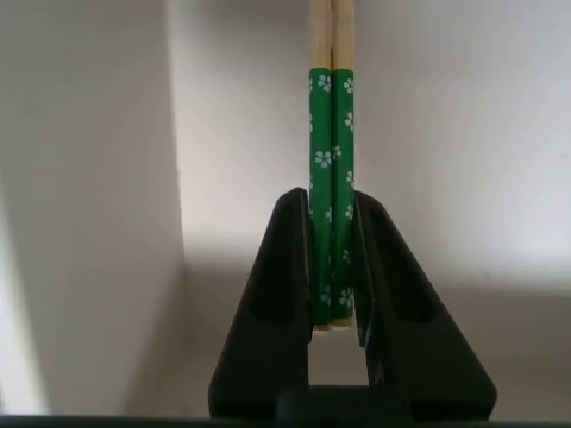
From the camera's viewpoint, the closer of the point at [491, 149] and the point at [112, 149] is the point at [112, 149].
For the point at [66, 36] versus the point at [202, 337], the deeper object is the point at [202, 337].
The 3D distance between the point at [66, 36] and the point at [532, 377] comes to 32.1 cm.
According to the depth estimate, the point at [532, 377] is 25.6 cm from the camera.
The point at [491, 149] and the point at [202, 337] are 23.1 cm apart.
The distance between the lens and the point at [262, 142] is 23.7 cm.
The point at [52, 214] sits 13.6 cm from the camera.
